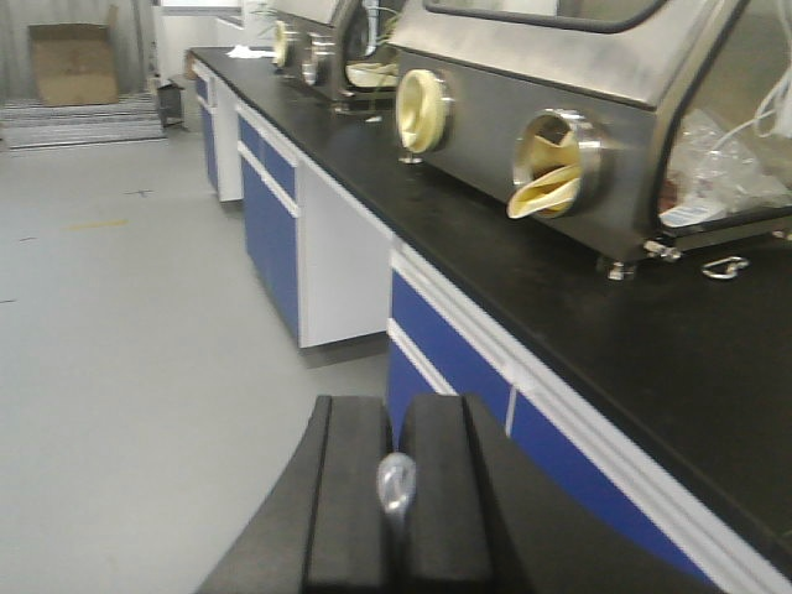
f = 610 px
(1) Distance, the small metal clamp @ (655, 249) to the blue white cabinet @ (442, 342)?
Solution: 33.0 cm
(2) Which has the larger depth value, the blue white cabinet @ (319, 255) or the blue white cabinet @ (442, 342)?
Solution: the blue white cabinet @ (319, 255)
